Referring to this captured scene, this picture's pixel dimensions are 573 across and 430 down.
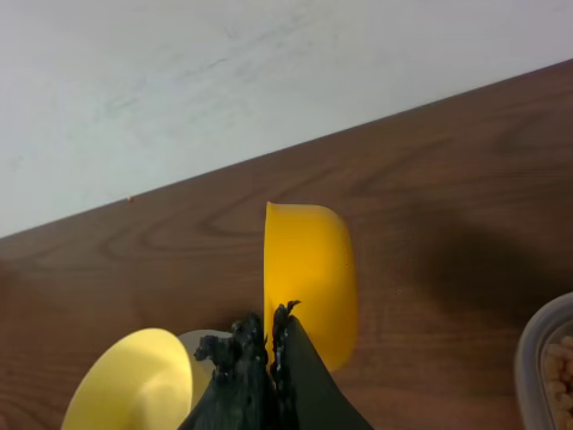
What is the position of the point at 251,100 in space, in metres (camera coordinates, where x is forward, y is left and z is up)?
(0.464, 0.043, 0.137)

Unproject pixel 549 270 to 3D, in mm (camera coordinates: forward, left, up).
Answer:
(273, -177, -37)

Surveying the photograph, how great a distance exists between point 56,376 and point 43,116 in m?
0.350

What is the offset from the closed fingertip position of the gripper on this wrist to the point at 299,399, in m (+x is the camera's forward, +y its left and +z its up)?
(-0.031, -0.009, 0.004)

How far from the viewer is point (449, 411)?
24.5 centimetres

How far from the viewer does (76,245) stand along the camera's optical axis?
61.3cm

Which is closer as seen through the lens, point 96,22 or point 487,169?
point 487,169

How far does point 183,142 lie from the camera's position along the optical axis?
524 mm

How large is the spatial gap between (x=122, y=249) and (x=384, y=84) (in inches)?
16.05

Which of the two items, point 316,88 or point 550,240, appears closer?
point 550,240

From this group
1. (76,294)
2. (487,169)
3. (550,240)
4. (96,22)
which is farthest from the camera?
(76,294)

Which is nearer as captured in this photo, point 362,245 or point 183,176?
point 362,245

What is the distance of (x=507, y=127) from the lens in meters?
0.368

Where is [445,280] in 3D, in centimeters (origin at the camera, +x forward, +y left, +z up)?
(30.1, -11.9, -4.9)

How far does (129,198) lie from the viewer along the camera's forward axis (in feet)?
2.066

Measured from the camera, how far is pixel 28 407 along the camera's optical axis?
41.9 centimetres

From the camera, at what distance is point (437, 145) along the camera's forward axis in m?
0.393

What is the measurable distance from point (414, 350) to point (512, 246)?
0.106 m

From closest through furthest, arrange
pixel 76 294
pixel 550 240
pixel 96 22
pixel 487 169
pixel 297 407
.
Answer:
pixel 297 407, pixel 550 240, pixel 487 169, pixel 96 22, pixel 76 294

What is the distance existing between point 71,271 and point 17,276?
163mm

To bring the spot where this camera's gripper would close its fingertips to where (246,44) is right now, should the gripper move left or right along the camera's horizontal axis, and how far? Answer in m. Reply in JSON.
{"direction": "left", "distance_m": 0.036}

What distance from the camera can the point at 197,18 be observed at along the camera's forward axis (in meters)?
0.399

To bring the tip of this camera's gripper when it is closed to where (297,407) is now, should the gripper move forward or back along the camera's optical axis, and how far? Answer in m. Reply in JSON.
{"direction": "back", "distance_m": 0.033}

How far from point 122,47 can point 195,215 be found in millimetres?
220

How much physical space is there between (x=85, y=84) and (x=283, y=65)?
25.7 centimetres

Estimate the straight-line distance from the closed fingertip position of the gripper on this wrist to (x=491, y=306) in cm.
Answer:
23.4

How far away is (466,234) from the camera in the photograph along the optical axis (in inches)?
12.50
